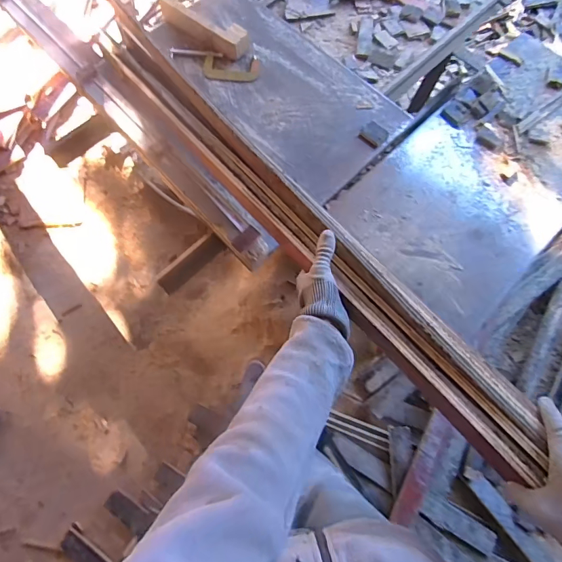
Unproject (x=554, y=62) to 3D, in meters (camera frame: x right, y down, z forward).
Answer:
(0.721, -0.580, 0.999)

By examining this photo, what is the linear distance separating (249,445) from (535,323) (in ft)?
4.96

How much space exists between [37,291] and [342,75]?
1375 millimetres

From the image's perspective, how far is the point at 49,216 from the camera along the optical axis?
160.3cm

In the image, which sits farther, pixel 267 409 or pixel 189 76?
pixel 189 76

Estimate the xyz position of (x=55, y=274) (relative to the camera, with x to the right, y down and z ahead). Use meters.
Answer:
(-0.903, -0.032, 1.551)

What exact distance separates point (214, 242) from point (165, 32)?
2.033 feet

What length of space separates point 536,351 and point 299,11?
1456mm

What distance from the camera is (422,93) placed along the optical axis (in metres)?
1.37

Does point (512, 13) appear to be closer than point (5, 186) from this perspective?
No

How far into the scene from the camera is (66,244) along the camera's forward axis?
5.177ft

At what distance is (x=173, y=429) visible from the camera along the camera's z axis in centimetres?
148.2

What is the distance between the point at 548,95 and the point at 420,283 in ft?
2.13

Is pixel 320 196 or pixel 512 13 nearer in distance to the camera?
pixel 320 196

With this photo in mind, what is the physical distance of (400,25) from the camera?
43.99 inches

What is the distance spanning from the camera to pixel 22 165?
1641 millimetres

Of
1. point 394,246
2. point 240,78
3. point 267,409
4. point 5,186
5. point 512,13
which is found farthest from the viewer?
point 512,13

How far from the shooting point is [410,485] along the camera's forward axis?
1.32m

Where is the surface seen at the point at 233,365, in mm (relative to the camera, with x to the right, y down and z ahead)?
(-169, 283, 1436)

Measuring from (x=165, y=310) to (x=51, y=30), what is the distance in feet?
3.29

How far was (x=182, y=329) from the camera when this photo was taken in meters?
1.51

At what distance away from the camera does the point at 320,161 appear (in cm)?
92.2

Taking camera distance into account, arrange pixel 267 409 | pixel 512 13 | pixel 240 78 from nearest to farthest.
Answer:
pixel 267 409 → pixel 240 78 → pixel 512 13
